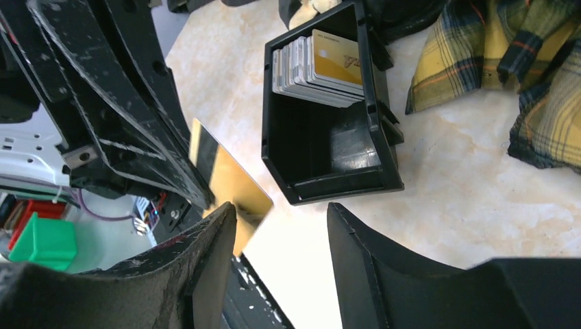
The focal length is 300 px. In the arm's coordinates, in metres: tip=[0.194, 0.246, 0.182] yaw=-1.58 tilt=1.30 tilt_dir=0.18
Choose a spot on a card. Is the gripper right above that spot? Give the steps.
Card: pixel (229, 179)
Where the gripper would land: (282, 207)
Error right in the image ≈ -0.017 m
Error up in the image ≈ 0.011 m
Image right, in the arm's axes = (cos(yaw), sin(yaw)) = (cos(-1.58), sin(-1.58)) = (-0.009, -1.000)
Image up, in the arm's axes = (-sin(yaw), cos(yaw)) = (1.000, -0.009)
Move = error right × image right + error up × image up = -0.017 × (-0.009, -1.000) + 0.011 × (1.000, -0.009) = (0.011, 0.017) m
New position = tip + move = (0.194, 0.246) + (0.011, 0.017) = (0.205, 0.263) m
Distance to move = √(0.011² + 0.017²) = 0.02025 m
Lined up (within 0.02 m)? 0.02025 ≥ 0.02, so no
